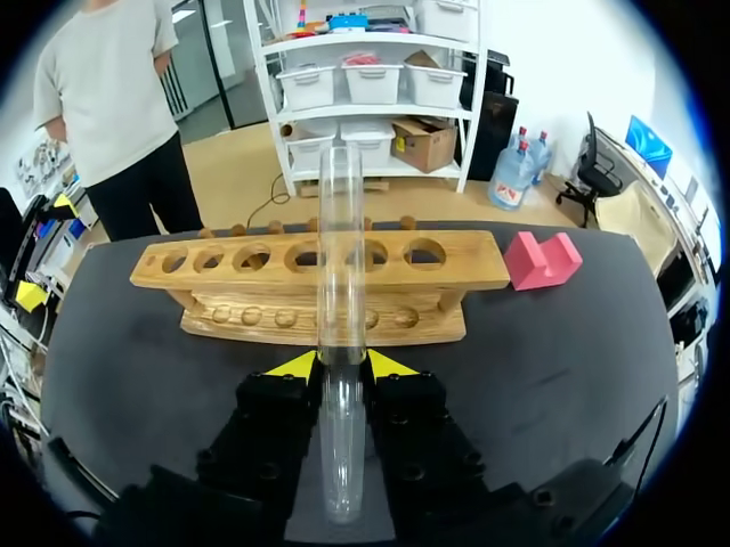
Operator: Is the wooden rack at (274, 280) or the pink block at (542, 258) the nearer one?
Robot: the wooden rack
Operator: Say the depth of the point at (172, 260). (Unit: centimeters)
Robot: approx. 12.8 cm
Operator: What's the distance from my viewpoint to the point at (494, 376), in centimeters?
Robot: approx. 14.7 cm
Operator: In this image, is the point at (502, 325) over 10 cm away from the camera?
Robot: yes
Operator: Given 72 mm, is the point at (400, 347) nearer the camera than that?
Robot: no
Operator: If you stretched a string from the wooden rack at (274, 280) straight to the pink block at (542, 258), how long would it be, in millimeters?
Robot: approx. 216 mm
